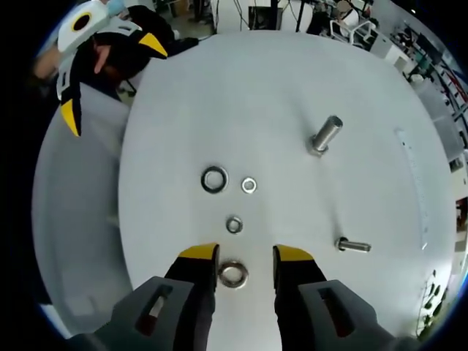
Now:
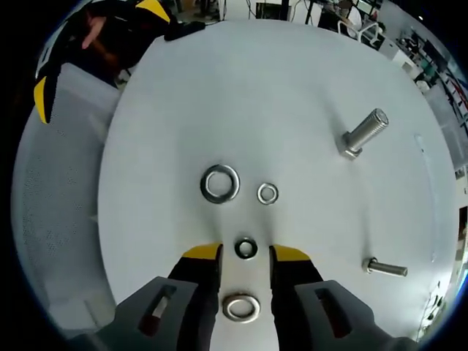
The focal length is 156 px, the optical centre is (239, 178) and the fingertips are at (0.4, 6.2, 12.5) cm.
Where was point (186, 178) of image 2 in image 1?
[189, 176]
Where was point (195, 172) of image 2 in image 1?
[195, 171]
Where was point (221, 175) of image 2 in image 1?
[215, 173]
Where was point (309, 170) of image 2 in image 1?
[282, 167]
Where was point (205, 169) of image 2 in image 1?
[203, 169]
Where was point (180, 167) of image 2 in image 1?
[185, 168]
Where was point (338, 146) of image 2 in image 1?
[306, 146]
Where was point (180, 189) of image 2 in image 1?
[186, 185]
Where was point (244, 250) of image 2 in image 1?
[233, 226]
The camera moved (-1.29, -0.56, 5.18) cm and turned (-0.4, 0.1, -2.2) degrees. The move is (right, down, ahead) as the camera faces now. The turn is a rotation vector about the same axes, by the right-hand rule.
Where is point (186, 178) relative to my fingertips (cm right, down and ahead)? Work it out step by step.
Match in image 1: (189, 176)
Lens distortion: small
Without the rotation = (189, 176) rotated by (0.4, -0.1, 2.2) degrees = (189, 173)
Parallax in y = 173 - 178 = -5 px, too small to triangulate
Estimated depth ~ 13.6 cm
Right of the camera ~ -4.8 cm
Down from the camera ~ -0.1 cm
From the fingertips = (right, down, depth) - fingertips = (-4.8, -0.1, 13.6) - (0.4, 6.2, 12.5) = (-5.2, -6.3, 1.1) cm
Between the fingers? no
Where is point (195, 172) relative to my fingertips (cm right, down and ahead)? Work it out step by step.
Match in image 1: (195, 171)
Lens distortion: small
Without the rotation = (195, 171) rotated by (0.4, -0.1, 2.2) degrees = (195, 168)
Parallax in y = 168 - 172 = -4 px, too small to triangulate
Estimated depth ~ 13.8 cm
Right of the camera = (x - centre x) * depth / focal length = (195 - 239) * 13.8 / 156 = -3.9 cm
Down from the camera = (y - centre y) * depth / focal length = (172 - 178) * 13.8 / 156 = -0.5 cm
From the fingertips = (right, down, depth) - fingertips = (-3.9, -0.5, 13.8) - (0.4, 6.2, 12.5) = (-4.3, -6.7, 1.3) cm
Between the fingers? no
